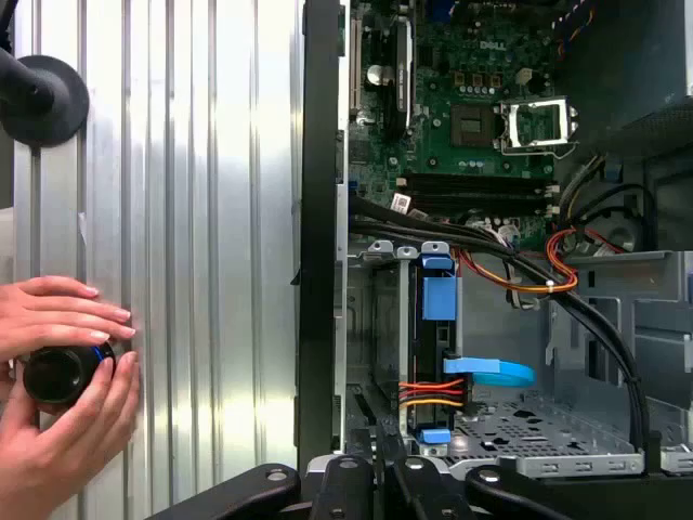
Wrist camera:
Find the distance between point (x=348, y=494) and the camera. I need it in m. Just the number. 0.098
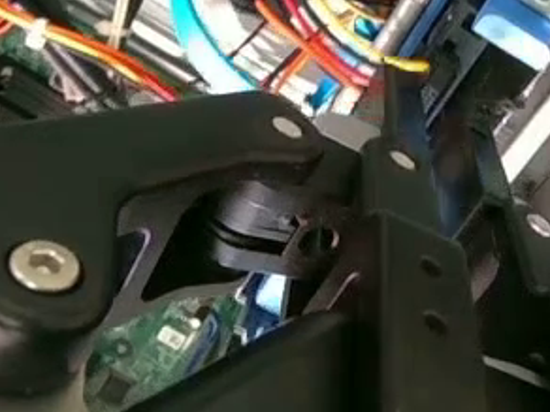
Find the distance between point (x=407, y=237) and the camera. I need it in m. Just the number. 0.095
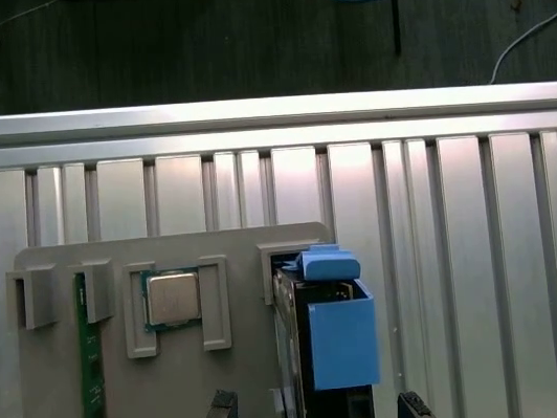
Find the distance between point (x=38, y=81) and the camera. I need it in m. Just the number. 1.104
